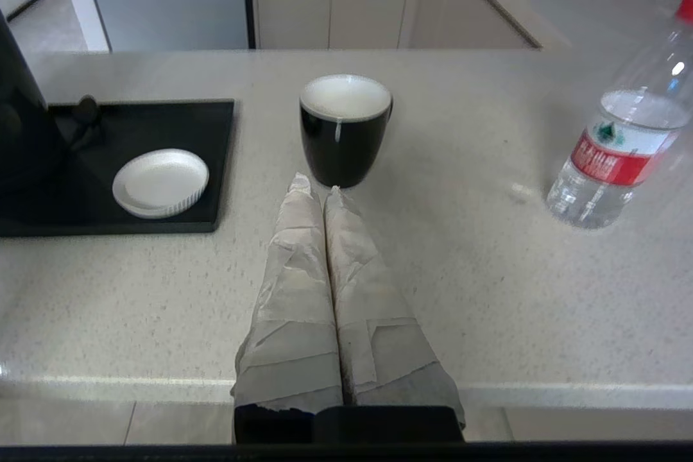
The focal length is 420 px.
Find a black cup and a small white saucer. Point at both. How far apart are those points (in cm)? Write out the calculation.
Black cup: pixel (345, 101), depth ≈ 41.8 cm
Small white saucer: pixel (160, 181), depth ≈ 43.0 cm
Gap across the image ≈ 20.7 cm
Depth gap = 43.0 - 41.8 = 1.2 cm
Distance = sqrt(gap across the image^2 + depth gap^2) = sqrt(20.7^2 + 1.2^2) = 20.7 cm
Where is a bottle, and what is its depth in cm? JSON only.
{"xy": [639, 120], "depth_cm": 32.3}
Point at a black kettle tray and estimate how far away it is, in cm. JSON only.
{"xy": [66, 206], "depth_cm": 41.0}
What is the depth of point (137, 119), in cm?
52.1
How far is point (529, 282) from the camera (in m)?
0.362
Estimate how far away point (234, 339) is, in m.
0.318
